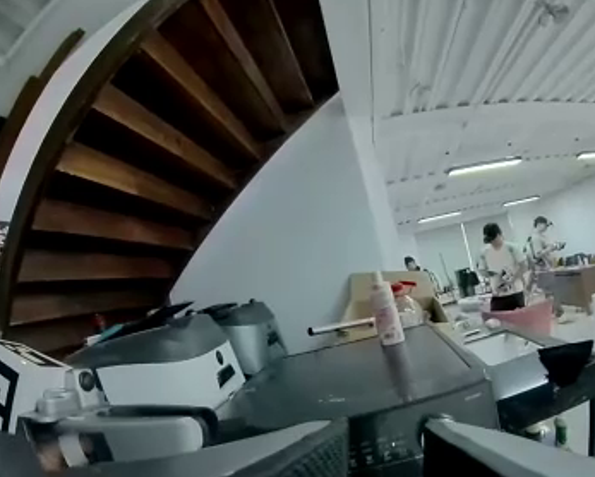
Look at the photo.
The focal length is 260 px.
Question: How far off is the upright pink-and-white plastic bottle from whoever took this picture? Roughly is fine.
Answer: 0.7 metres

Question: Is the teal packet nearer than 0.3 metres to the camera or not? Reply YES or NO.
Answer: teal packet not found

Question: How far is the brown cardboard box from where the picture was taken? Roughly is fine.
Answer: 1.6 metres

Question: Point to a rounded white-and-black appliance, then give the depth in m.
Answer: x=158, y=359, 0.7 metres

